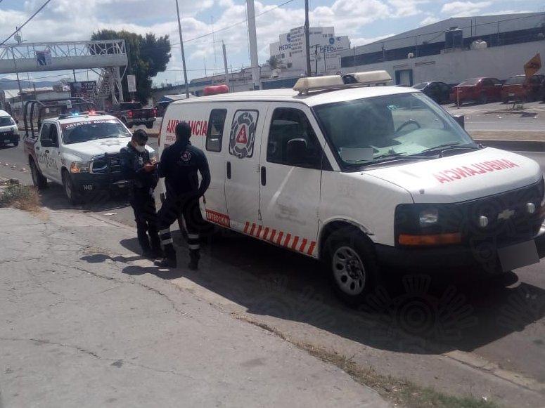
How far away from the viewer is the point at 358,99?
629 cm

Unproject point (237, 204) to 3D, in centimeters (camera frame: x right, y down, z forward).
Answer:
(-42, 0, 725)

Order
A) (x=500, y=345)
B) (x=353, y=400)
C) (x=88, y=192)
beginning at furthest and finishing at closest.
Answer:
(x=88, y=192)
(x=500, y=345)
(x=353, y=400)

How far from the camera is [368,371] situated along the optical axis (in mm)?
4336

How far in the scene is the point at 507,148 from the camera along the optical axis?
16062 mm

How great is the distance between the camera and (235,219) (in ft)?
24.2

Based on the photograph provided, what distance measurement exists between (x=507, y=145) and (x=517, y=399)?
43.6ft

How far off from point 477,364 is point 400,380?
30.1 inches

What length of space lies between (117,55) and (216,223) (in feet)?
163

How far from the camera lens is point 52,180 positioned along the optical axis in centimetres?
1390

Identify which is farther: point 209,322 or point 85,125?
point 85,125

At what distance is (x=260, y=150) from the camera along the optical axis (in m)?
6.76

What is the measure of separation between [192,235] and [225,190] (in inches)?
27.2

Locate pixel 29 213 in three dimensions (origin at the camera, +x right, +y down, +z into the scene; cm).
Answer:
(-410, 17, 1033)

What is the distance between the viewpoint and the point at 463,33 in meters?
58.4

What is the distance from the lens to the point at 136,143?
771cm

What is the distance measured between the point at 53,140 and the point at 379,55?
179 feet

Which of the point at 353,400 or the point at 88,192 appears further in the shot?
the point at 88,192

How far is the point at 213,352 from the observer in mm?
4473

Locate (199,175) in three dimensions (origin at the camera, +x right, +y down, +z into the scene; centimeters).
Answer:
(-97, -37, 809)

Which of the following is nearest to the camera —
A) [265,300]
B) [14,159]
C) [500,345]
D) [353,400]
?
[353,400]

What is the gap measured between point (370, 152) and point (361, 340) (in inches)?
70.1

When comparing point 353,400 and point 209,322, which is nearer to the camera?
point 353,400
